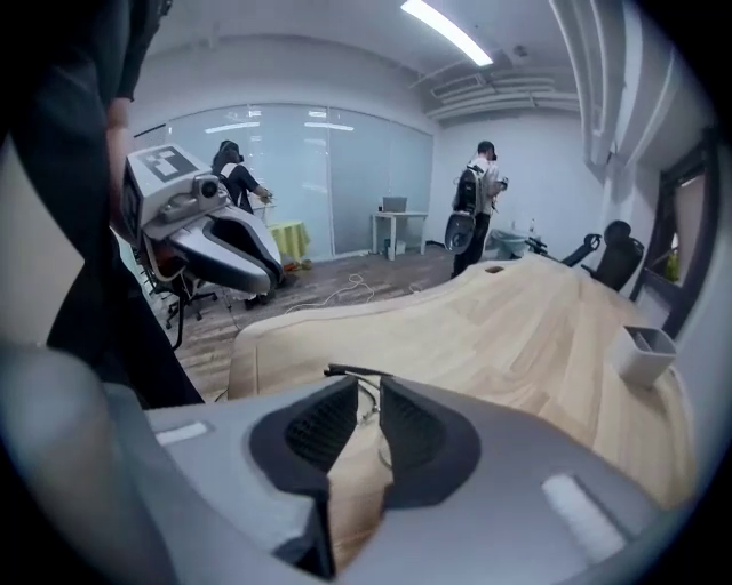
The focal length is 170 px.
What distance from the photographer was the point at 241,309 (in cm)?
161.8

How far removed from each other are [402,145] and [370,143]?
71.0cm

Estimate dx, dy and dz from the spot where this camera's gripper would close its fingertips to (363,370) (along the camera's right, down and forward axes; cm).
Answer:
(0.1, 4.3, 8.9)

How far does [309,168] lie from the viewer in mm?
2226

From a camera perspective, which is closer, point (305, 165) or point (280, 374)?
point (280, 374)

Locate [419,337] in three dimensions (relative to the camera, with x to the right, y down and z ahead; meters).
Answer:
(0.076, 0.069, 0.244)

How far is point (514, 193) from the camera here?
2141 millimetres

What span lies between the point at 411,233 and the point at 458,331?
3535 mm

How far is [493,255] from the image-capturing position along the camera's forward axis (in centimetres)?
237.6

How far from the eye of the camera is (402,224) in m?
3.251

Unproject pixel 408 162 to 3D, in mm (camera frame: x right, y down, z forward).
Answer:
(811, -2559, 2916)

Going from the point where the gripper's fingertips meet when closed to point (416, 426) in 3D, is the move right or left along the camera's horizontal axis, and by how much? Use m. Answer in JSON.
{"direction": "right", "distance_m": 0.031}

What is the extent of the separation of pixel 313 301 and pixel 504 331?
1.775 meters

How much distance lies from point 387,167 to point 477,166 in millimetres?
1865

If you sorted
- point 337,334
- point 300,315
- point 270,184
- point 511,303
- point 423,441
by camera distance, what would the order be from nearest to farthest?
point 423,441 < point 337,334 < point 300,315 < point 511,303 < point 270,184

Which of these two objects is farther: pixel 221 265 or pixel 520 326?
pixel 520 326

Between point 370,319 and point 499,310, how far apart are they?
265 millimetres

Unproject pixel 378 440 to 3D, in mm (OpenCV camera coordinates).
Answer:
(9, 135, 126)

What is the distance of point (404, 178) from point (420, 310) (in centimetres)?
360.8

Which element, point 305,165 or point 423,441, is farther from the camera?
point 305,165

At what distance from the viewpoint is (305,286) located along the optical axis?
2.113 m

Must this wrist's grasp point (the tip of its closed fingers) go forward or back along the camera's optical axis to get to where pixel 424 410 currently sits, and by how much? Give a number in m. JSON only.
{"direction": "back", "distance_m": 0.040}

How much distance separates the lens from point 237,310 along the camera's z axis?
5.232ft

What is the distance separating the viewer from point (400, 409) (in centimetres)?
8.4

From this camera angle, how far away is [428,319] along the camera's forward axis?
282 millimetres

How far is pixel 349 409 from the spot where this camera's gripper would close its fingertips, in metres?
0.025

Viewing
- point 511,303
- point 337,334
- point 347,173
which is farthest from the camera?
point 347,173
